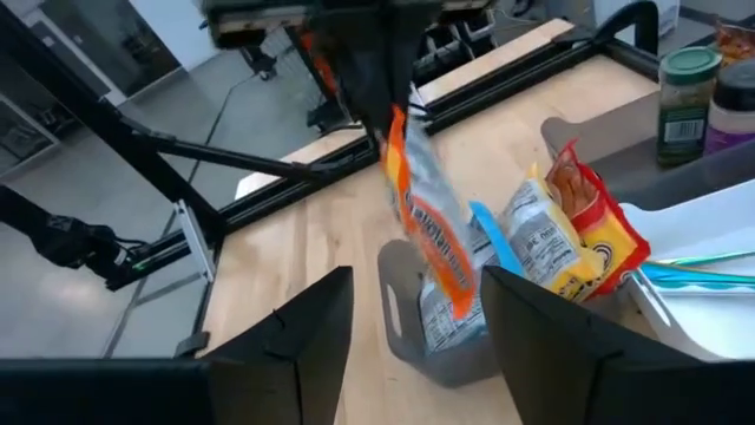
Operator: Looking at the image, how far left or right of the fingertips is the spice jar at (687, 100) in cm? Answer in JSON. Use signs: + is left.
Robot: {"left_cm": -27.1}
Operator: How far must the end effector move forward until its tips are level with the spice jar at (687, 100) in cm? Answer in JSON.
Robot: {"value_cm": 26.6}
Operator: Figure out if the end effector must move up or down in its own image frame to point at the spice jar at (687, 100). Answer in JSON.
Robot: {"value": "up"}
